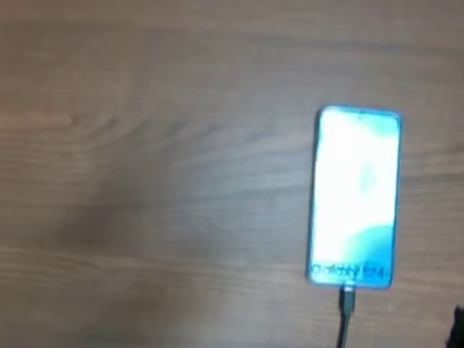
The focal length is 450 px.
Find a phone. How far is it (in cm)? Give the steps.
Location: (357, 152)
Opposite edges: (349, 287), (360, 109)
Size in pixels = sqrt((360 - 349)**2 + (287 - 109)**2) = 178 px
Physical size ~ 16.0 cm
Distance = focal length * physical size / size in pixels = 450 * 16.0 / 178 = 40.4 cm
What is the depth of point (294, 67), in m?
0.413
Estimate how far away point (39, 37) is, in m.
0.407
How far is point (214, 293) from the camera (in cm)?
39.8
